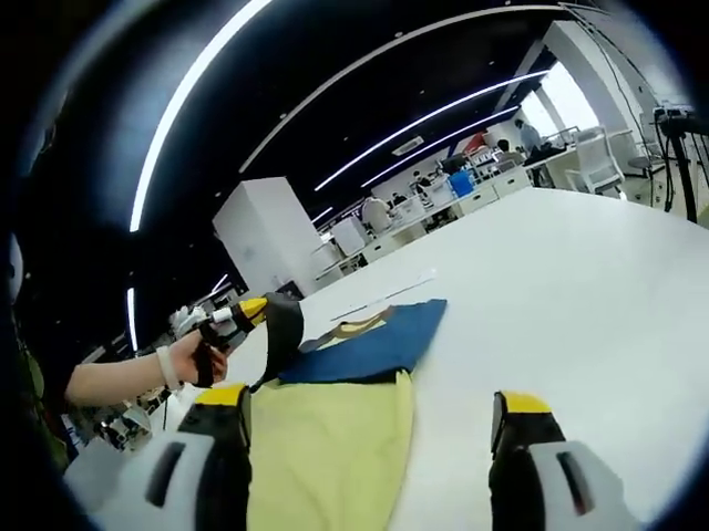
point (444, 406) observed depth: 0.16 meters
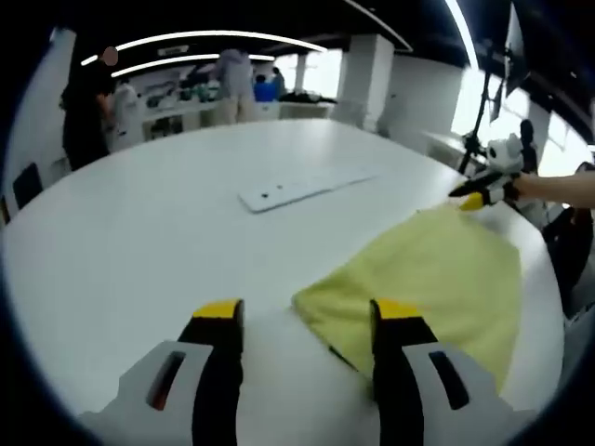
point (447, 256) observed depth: 0.20 meters
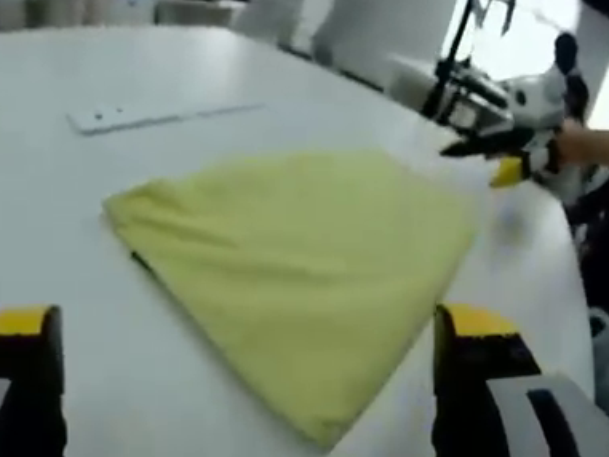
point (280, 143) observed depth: 0.40 meters
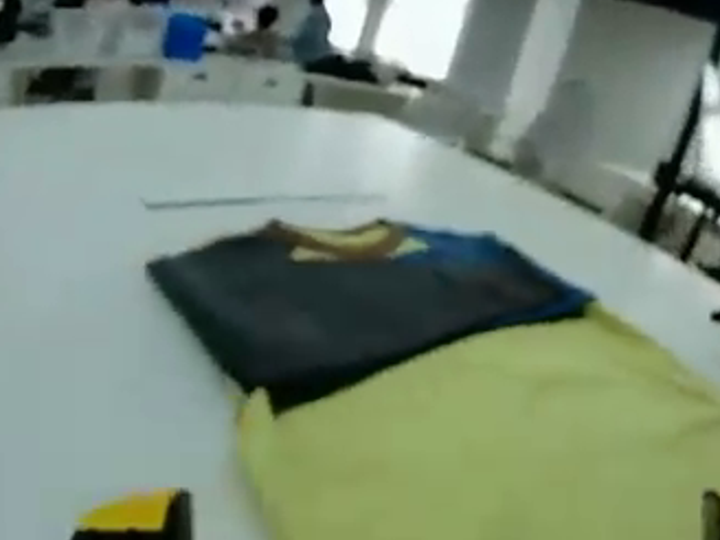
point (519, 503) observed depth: 0.18 meters
